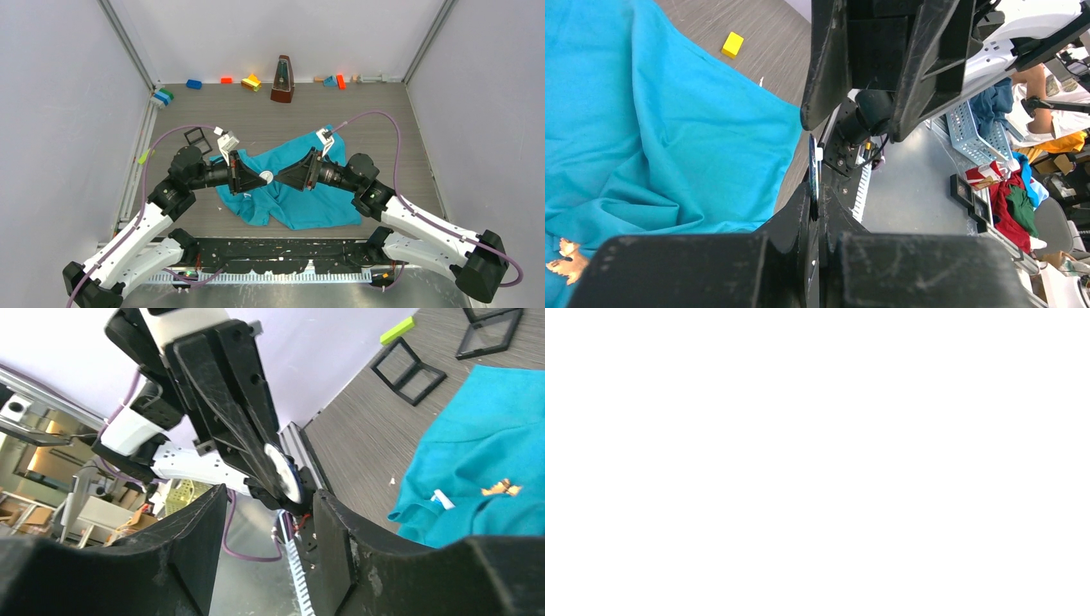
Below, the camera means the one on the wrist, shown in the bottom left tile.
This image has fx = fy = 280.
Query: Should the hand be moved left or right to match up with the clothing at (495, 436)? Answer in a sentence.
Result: With the gripper as reference, the clothing at (495, 436) sits to the right.
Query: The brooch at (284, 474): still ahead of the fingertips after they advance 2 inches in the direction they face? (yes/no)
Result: No
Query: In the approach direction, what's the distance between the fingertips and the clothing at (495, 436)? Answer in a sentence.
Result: The remaining forward travel before the fingers are even with the clothing at (495, 436) is 0.158 metres.
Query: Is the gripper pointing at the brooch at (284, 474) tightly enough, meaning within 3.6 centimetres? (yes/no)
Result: Yes
